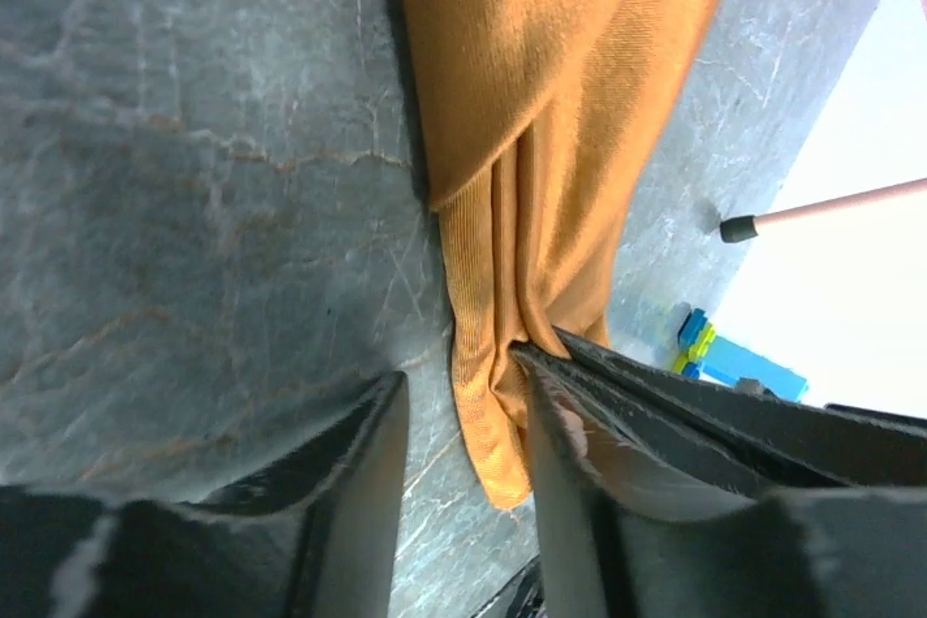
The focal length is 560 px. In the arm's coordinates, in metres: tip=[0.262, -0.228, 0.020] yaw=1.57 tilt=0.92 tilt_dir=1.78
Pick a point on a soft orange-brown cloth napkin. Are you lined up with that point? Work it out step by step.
Soft orange-brown cloth napkin: at (550, 77)
Going straight down, the gripper lands at: (421, 359)
Offset right in the image: about 0.017 m
Offset up in the image: about 0.076 m
Image right, in the arm's axes = (cos(yaw), sin(yaw)) = (cos(1.57), sin(1.57)) = (0.001, 1.000)
Image up, in the arm's axes = (-sin(yaw), cos(yaw)) = (-1.000, 0.001)
Move = offset right * image right + offset up * image up = 0.017 * (0.001, 1.000) + 0.076 * (-1.000, 0.001) = (-0.076, 0.017) m
Target = tip + move = (0.262, -0.228) + (-0.076, 0.017) = (0.186, -0.211) m
Length of the move = sqrt((-0.076)^2 + 0.017^2) = 0.078 m
Lined up (within 0.02 m)? 0.078 >= 0.02, so no
